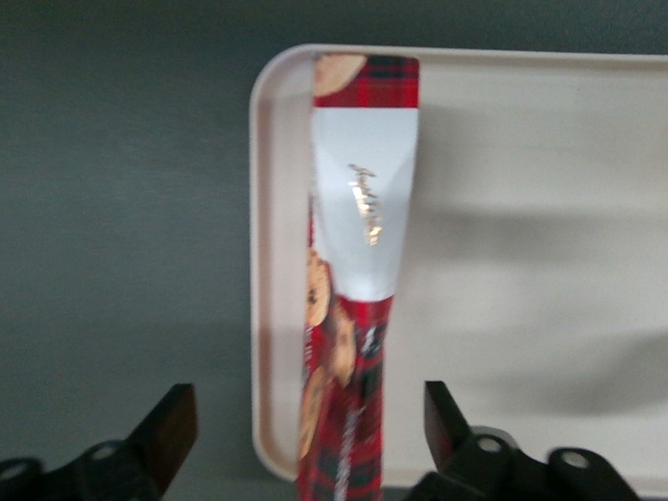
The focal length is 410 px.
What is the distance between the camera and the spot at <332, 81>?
14.8 centimeters
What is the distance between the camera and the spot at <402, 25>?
22.6 centimeters
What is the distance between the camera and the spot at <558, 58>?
22.3 centimeters
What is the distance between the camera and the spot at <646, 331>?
25.2 centimeters
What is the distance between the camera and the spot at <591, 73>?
22.7 centimeters
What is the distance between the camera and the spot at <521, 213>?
24.1 centimeters
